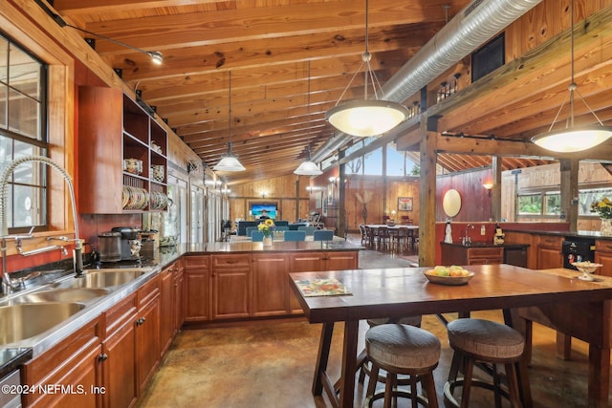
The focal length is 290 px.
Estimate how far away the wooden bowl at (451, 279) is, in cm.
195.7
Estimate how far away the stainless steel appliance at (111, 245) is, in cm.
237.5
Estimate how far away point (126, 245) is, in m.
2.561
